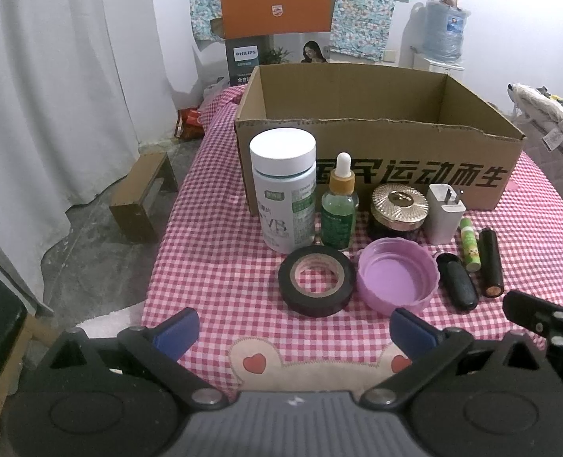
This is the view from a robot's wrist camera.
Input: How far apart, point to point, are the point at column 139, row 78 and the point at column 427, row 85 (cm)?
Output: About 139.6cm
Input: depth from camera for the point at column 83, row 195
[cm]
Output: About 110.9cm
Input: Kindly provide the distance between the point at column 410, row 227 and the point at column 352, row 6. [cm]
Output: About 180.7cm
Input: Find the distance between the point at column 352, row 6 and the camera. [cm]
Output: About 138.9cm
Input: From this vantage point, how far off is the point at column 139, row 78 (cm)?
Output: About 124.1cm
Input: How long would a straight line from the point at column 167, row 24 to the point at column 297, row 41 be (cm)?
Output: About 71.3cm
